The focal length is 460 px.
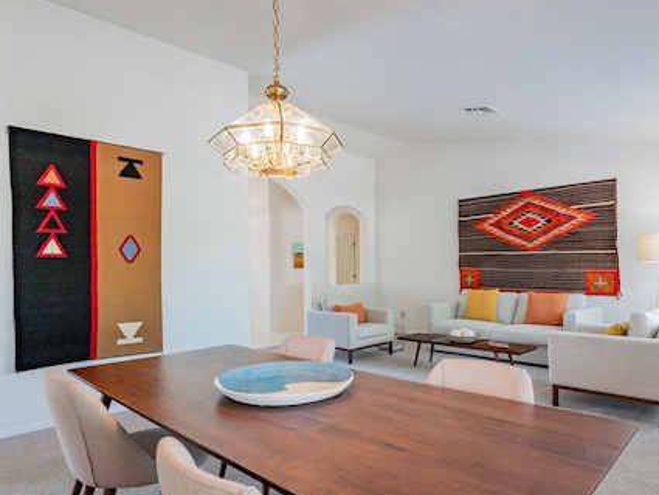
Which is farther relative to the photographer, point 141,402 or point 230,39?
point 230,39

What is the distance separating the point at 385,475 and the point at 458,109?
4.44 metres

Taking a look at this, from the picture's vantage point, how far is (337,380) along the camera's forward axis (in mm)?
1768

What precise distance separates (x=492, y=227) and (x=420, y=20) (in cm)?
386

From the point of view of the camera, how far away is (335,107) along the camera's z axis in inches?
205

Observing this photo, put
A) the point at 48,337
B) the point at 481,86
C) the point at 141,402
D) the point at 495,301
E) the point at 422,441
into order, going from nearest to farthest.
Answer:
the point at 422,441, the point at 141,402, the point at 48,337, the point at 481,86, the point at 495,301

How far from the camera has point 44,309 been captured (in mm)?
3280

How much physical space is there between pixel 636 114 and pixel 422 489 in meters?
4.44

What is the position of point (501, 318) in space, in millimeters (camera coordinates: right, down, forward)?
(2208, 921, 5894)

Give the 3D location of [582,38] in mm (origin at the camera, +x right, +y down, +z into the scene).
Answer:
(1552, -1281, 2887)

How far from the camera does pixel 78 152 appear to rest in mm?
3488

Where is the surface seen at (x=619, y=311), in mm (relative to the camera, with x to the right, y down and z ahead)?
(3346, 739, 5290)

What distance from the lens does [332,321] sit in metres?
5.59

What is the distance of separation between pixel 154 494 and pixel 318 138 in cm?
194

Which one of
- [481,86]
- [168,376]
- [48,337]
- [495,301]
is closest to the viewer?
[168,376]

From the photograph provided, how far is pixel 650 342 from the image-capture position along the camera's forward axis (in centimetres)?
314

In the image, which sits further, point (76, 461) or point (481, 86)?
point (481, 86)

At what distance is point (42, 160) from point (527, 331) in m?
4.79

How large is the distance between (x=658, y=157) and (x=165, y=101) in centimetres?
512

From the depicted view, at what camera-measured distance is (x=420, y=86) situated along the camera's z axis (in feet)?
13.8

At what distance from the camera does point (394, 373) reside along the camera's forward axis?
4.76m

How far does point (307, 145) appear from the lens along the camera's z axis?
6.99 feet

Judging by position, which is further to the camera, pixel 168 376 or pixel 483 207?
pixel 483 207
